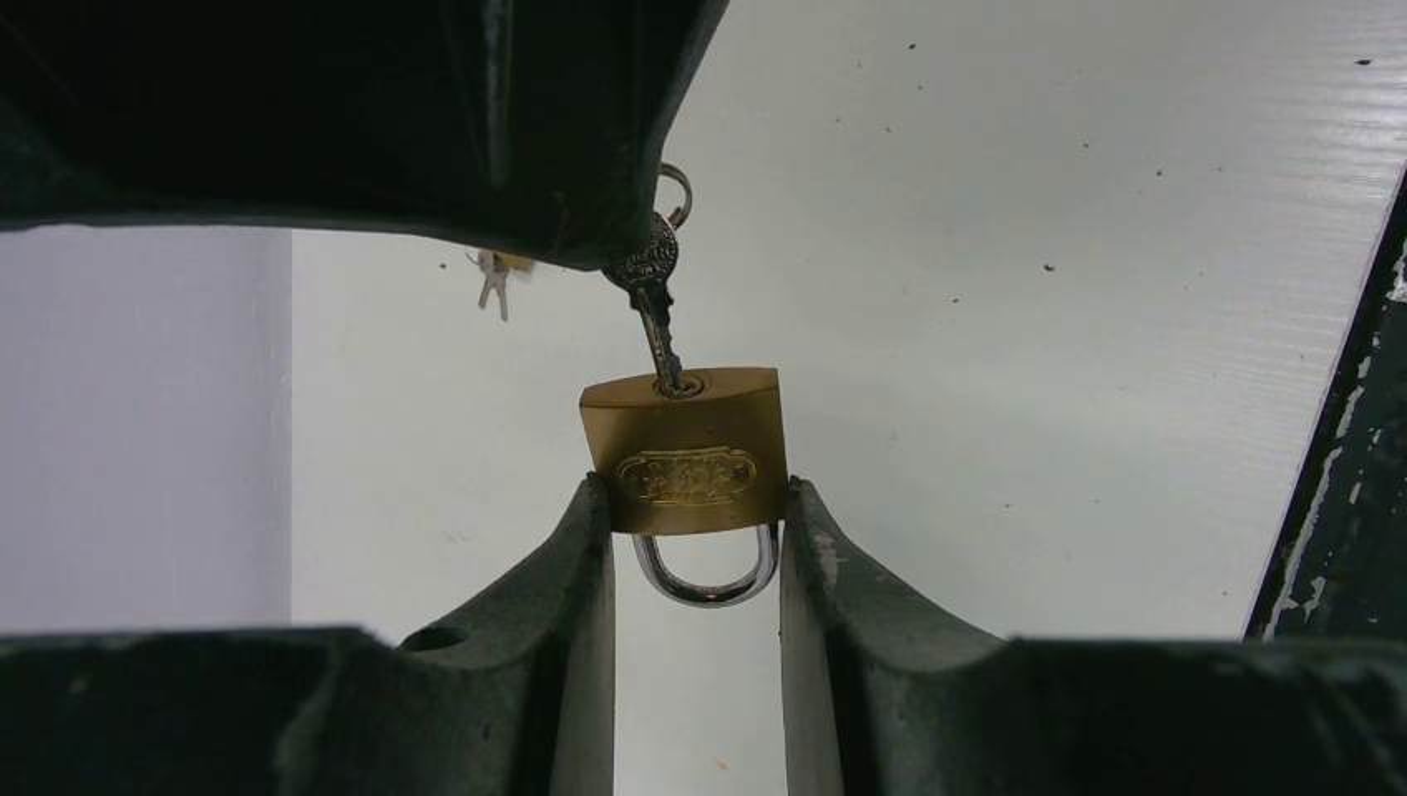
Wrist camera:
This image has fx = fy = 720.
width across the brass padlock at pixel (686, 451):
36mm
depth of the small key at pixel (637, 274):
126mm
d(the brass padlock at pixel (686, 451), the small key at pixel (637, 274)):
34mm
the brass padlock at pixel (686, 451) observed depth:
134mm
